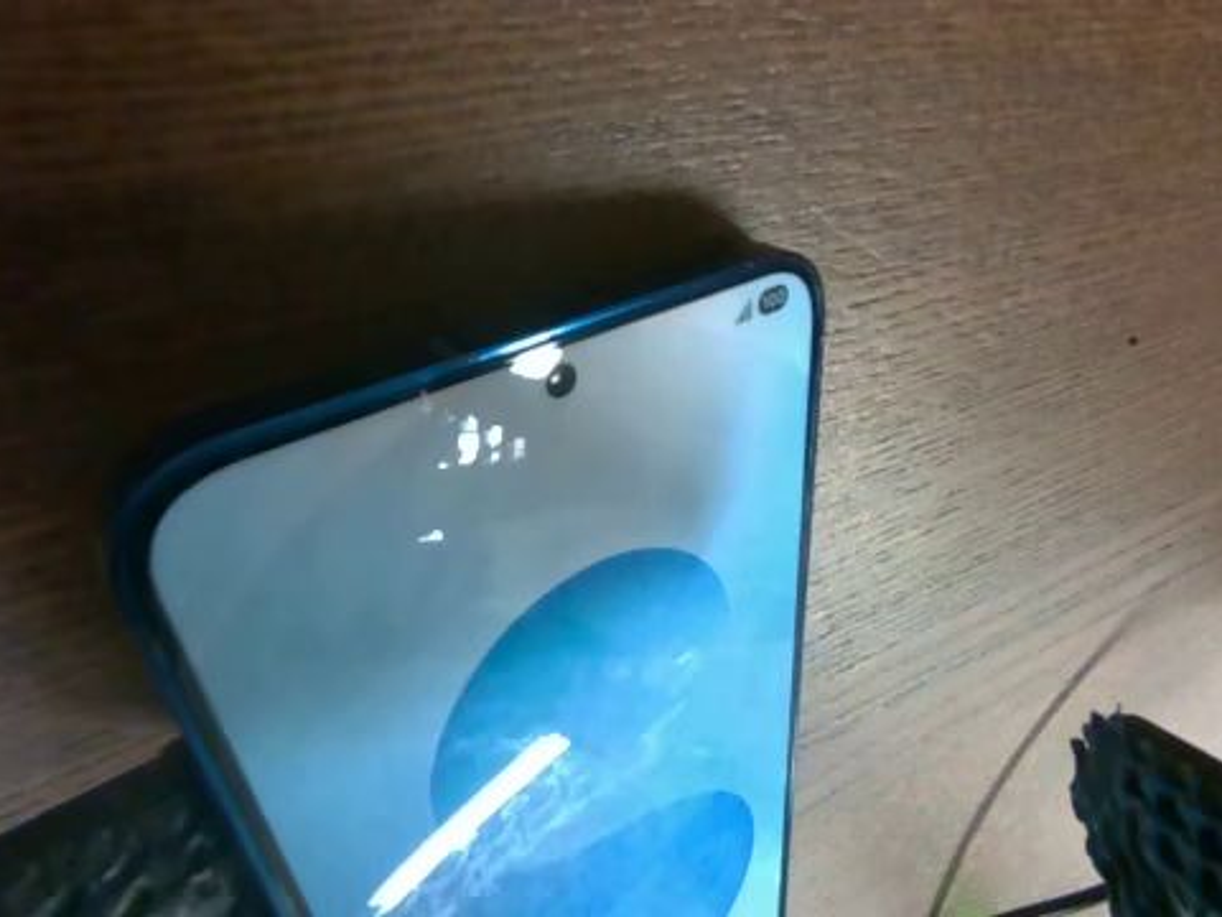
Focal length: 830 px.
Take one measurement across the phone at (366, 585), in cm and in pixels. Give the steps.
Real size ≈ 8.0 cm
Edges: (115, 585), (803, 585)
Size in pixels = 803 - 115 = 688 px
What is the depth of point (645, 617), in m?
0.101
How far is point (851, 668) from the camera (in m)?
0.157
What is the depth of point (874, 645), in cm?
15.8
